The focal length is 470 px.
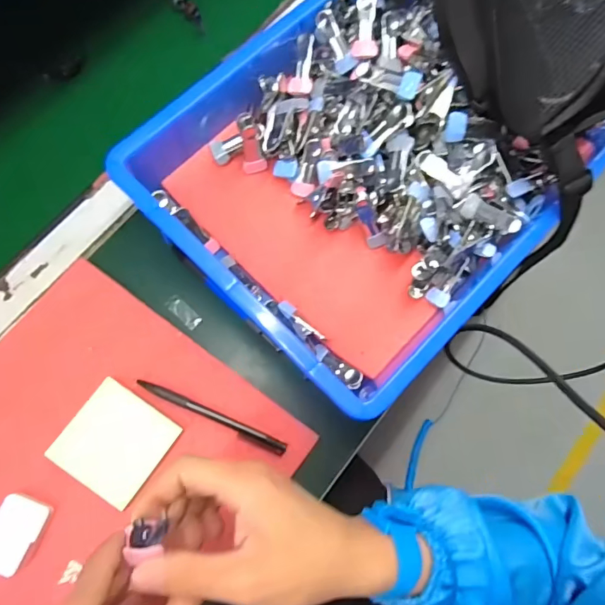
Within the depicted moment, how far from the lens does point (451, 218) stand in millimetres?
417

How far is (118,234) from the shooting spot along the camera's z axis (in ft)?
1.48

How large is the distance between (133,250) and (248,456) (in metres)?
0.21

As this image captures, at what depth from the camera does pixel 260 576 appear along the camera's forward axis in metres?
0.25

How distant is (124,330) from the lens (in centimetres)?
41.5

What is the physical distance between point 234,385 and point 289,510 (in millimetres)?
165

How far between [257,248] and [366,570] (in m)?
0.28

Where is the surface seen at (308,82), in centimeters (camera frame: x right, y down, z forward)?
(0.5, -20.0, 44.8)

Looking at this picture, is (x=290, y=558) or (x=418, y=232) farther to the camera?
(x=418, y=232)

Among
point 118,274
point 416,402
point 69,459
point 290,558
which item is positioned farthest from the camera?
point 416,402

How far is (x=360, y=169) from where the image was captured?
0.44 meters

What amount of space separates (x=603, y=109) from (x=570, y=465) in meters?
0.99

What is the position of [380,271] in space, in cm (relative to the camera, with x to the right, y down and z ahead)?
(7.3, -2.8, 44.7)

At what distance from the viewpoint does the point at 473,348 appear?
1199 millimetres

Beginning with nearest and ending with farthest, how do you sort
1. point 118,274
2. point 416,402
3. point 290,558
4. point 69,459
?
point 290,558 → point 69,459 → point 118,274 → point 416,402

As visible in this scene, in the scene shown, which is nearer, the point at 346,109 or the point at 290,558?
the point at 290,558

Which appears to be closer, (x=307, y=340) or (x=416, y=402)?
(x=307, y=340)

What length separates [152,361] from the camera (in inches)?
16.07

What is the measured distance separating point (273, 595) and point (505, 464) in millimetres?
1040

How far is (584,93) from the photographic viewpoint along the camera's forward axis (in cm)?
36.2

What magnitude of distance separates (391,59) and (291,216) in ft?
0.53

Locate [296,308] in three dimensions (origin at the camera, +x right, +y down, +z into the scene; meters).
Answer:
(-0.005, 0.006, 0.435)

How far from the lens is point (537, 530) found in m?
0.33
